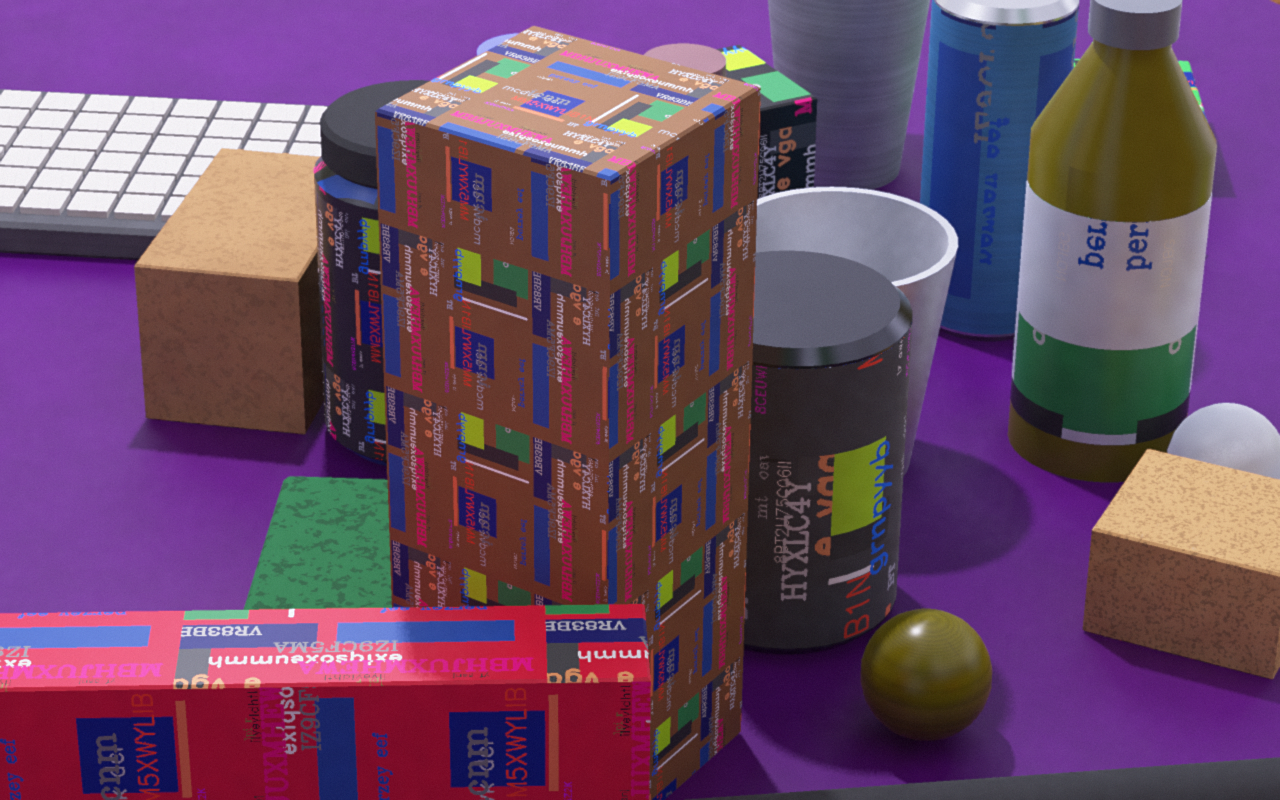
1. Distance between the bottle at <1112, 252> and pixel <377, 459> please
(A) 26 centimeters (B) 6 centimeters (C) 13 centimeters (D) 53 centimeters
A
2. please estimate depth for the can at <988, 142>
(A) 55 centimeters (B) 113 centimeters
B
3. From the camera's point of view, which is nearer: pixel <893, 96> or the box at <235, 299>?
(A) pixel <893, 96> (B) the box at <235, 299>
B
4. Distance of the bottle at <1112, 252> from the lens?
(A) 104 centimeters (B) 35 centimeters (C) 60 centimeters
A
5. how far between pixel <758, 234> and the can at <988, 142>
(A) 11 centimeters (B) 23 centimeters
A
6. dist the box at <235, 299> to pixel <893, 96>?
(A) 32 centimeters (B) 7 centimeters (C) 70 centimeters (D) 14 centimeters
A
